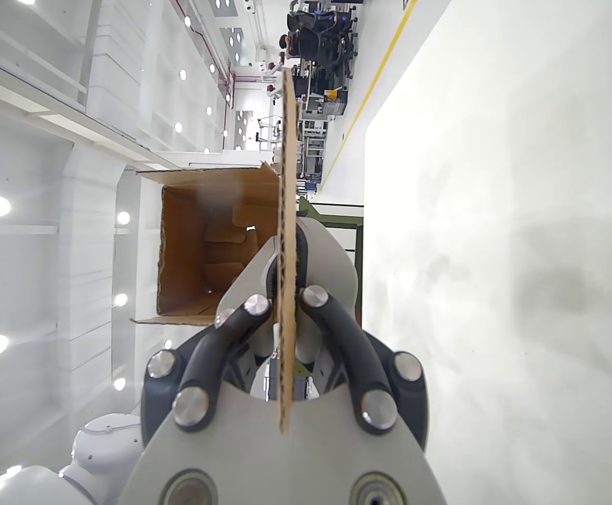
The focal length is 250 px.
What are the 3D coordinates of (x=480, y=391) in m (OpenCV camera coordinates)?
(0.170, 0.136, 0.247)

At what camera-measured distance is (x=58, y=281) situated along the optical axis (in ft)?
11.598

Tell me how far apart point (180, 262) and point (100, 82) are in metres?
5.509

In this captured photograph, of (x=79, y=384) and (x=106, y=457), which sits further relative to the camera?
(x=79, y=384)

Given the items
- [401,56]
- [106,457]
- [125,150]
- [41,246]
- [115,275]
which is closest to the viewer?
[106,457]

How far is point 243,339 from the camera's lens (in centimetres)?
7.7

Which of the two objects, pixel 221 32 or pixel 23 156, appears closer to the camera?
pixel 23 156

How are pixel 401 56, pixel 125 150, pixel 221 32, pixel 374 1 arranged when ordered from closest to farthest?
pixel 401 56
pixel 374 1
pixel 125 150
pixel 221 32

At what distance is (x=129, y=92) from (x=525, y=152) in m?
5.972

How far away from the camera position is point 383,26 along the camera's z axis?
2.455 metres

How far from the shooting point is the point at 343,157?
4.080 metres

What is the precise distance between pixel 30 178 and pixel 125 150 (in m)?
1.403

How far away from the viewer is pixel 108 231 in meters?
4.157

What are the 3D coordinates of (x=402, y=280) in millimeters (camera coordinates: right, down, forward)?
(162, 48, 439)

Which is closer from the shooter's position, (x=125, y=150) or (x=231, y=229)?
(x=231, y=229)

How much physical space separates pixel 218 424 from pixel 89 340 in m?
5.261

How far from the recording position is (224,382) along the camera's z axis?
6.8 cm

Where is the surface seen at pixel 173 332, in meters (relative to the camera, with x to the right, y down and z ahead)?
(-2.980, 1.789, 5.461)

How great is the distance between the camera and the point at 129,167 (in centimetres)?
448.4

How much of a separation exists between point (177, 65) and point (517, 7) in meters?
7.383

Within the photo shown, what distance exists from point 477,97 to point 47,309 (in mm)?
5211

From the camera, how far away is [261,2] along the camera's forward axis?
510.2cm

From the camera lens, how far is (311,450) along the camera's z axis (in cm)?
5.5
